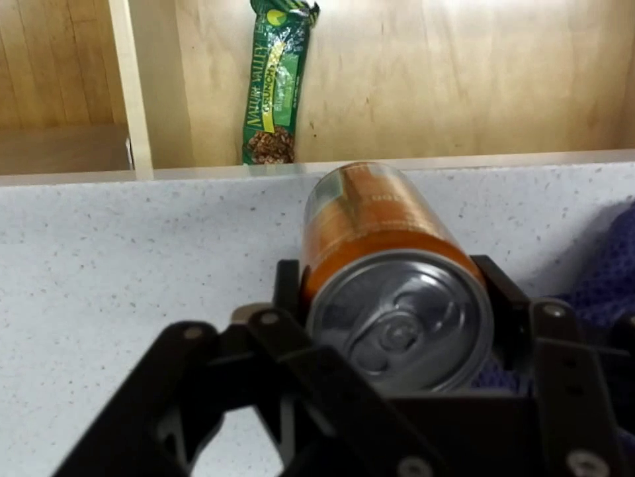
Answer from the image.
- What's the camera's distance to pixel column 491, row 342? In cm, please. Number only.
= 14.3
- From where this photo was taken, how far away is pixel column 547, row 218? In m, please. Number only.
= 0.257
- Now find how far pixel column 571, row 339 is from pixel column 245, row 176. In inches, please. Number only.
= 6.9
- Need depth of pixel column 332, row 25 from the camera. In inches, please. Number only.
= 14.7
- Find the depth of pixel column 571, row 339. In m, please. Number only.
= 0.116
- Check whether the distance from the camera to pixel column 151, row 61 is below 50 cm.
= Yep
